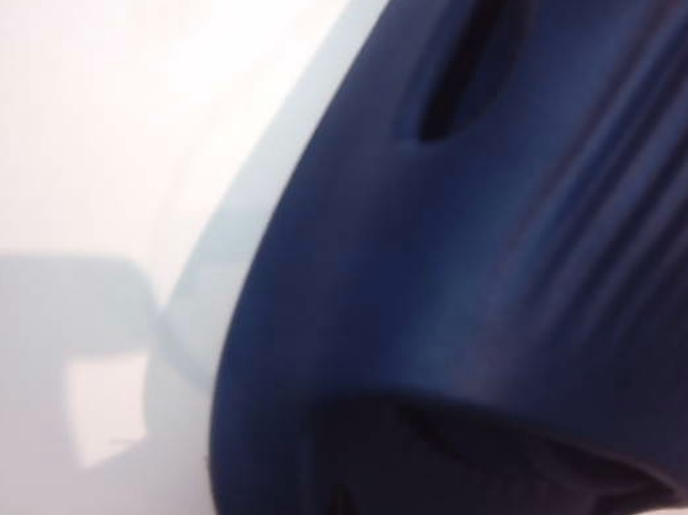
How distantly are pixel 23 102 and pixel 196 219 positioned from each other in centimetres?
5.4

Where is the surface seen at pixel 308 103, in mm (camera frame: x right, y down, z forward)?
(-10, -43, 169)

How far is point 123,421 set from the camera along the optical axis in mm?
161

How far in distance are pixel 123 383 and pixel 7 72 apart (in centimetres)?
8.8

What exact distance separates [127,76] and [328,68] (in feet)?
0.18

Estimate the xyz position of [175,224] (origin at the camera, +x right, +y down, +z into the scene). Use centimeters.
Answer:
(-4.6, -0.9, 16.4)

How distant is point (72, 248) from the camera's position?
16.1 cm

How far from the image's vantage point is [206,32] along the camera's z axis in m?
0.17

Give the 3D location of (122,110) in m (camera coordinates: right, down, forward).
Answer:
(-0.060, -0.040, 0.164)

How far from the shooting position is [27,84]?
0.16m

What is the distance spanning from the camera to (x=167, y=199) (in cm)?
16.4

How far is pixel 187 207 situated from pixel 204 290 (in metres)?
0.02

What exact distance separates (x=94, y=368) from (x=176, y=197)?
50mm

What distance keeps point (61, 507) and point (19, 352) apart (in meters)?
0.04

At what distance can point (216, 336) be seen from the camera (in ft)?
0.54

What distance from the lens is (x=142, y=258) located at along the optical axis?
163 mm

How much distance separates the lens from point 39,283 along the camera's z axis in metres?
0.16

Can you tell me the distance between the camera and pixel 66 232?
16.1cm
